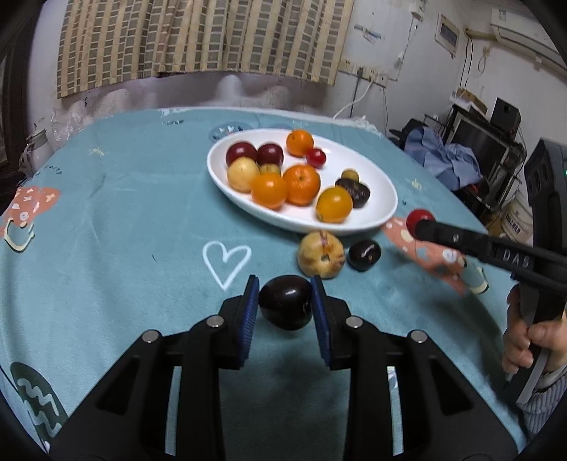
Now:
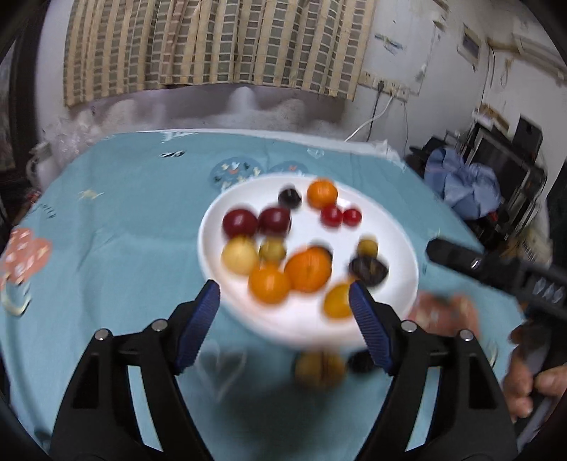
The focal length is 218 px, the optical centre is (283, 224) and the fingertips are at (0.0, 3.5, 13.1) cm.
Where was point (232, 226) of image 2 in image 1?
[235, 154]
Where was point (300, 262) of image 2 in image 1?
[294, 172]
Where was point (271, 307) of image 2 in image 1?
[271, 209]
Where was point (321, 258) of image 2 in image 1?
[312, 172]
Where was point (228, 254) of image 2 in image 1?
[234, 168]
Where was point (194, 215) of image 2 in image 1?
[197, 159]
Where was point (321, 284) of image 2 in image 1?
[312, 196]
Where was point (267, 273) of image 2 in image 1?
[268, 179]
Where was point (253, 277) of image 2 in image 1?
[256, 184]
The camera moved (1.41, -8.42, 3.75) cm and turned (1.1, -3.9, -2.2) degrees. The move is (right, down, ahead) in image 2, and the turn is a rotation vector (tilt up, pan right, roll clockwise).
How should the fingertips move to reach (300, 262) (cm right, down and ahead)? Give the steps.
In image 1: (294, 172)
Lens distortion: small
Without the rotation = (294, 172) rotated by (-1.1, 3.9, 2.2) degrees = (311, 177)
Parallax in y = 177 - 262 = -85 px
Pixels from centre = 177 - 224 = -47 px
Depth = (focal length · move down - pixels from centre · move ahead) / parallax = (218 · (-8.42) - (-47) · 3.75) / (-85) = (-1835.56 - (-176.25)) / (-85) = -1659.31 / (-85) = 19.5 cm
Right of the camera = (x - centre x) · depth / focal length = (300 - 283) · 19.5 / 218 = 1.5 cm
Down from the camera = (y - centre y) · depth / focal length = (262 - 224) · 19.5 / 218 = 3.4 cm
From the fingertips = (right, down, depth) - fingertips = (1.5, 3.4, 19.5) - (0.0, 3.5, 13.1) = (1.5, -0.1, 6.4) cm
Between the fingers? no
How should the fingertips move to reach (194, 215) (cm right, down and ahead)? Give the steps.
In image 1: (197, 159)
Lens distortion: too large to triangulate
Depth by eye ≈ 26.9 cm
Right of the camera ≈ -11.6 cm
Down from the camera ≈ -1.2 cm
From the fingertips = (right, down, depth) - fingertips = (-11.6, -1.2, 26.9) - (0.0, 3.5, 13.1) = (-11.6, -4.7, 13.8) cm
Between the fingers? no
